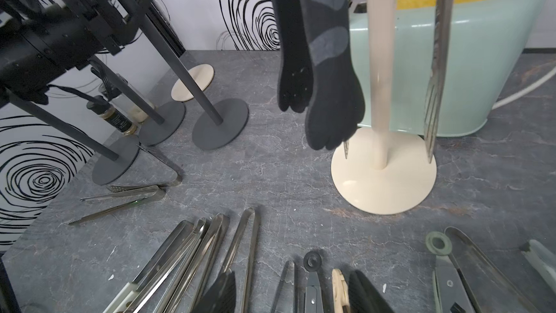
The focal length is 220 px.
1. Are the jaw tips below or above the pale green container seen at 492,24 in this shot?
below
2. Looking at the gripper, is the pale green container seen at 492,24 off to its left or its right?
right
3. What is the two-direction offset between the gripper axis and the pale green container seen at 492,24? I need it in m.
right by 0.170 m, up by 0.102 m
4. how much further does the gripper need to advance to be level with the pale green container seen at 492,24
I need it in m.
0.150 m
